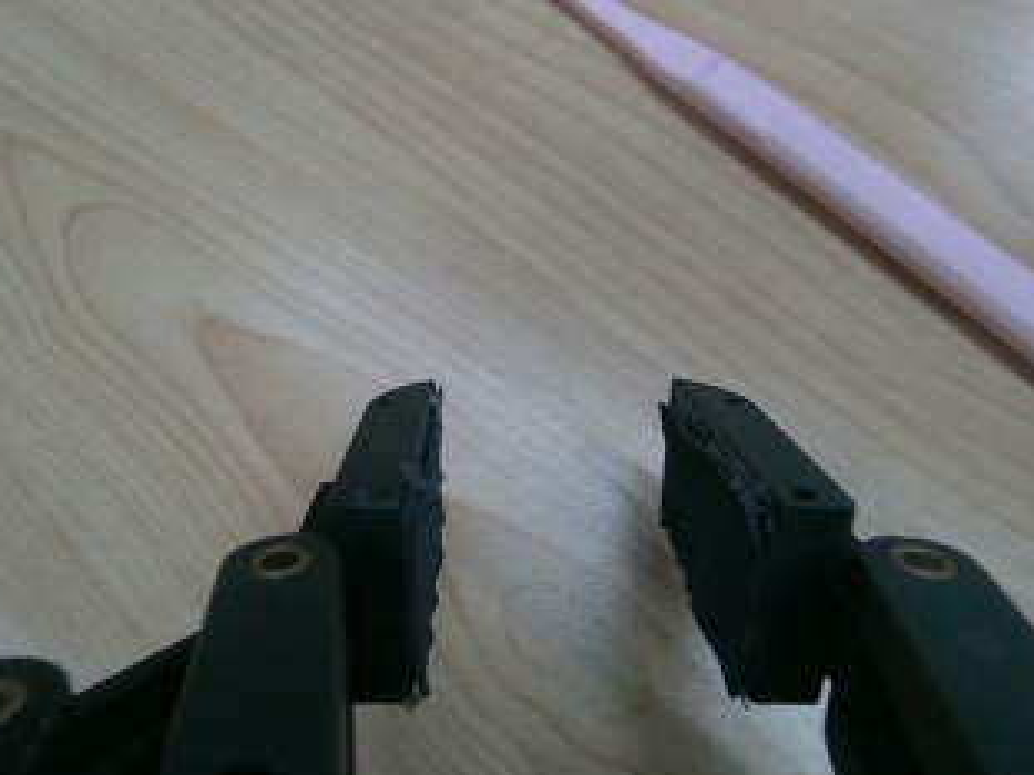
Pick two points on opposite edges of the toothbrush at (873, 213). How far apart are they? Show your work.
Physical size ≈ 1.4 cm
Edges: (858, 235), (899, 178)
Apparent size = sqrt((899 - 858)^2 + (235 - 178)^2) = 70 px
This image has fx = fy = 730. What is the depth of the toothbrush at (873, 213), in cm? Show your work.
Depth = focal length * physical size / apparent size = 730 * 1.4 / 70 = 14.6 cm
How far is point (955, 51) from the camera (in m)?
0.16
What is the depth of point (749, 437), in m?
0.08
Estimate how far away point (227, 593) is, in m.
0.06
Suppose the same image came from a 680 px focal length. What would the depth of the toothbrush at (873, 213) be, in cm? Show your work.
Depth = focal length * physical size / apparent size = 680 * 1.4 / 70 = 13.6 cm
